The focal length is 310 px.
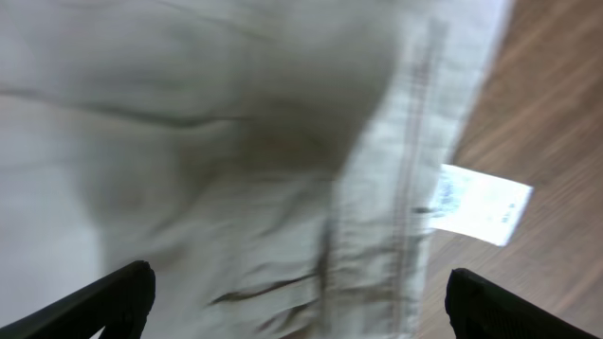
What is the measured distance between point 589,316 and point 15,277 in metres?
0.397

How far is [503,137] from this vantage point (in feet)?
0.618

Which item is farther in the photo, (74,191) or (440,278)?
(440,278)

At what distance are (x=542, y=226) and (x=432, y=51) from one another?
14.2 centimetres

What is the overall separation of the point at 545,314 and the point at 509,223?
0.164 metres

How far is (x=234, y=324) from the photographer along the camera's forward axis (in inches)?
8.15

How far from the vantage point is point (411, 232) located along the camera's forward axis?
200mm

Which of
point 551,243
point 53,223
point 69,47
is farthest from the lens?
point 551,243

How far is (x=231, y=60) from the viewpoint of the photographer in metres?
0.168

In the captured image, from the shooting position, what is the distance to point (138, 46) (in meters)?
0.163

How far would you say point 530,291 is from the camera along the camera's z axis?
0.717 feet

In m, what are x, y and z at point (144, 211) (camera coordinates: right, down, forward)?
(-0.094, 0.025, 0.185)

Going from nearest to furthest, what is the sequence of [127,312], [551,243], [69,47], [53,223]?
[127,312]
[69,47]
[53,223]
[551,243]

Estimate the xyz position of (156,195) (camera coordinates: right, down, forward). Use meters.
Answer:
(-0.086, 0.016, 0.183)

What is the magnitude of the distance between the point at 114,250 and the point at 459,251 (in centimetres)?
22.4

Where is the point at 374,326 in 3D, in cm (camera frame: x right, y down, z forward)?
(5.2, 11.1, 21.6)

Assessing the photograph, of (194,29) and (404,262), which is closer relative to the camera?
(194,29)

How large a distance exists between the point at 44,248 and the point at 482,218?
0.912ft

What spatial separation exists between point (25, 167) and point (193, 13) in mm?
130

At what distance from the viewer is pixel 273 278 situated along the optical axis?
20.1 cm

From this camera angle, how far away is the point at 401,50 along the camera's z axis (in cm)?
17.2

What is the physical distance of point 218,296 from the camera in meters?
0.201

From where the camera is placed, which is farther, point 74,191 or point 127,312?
point 74,191
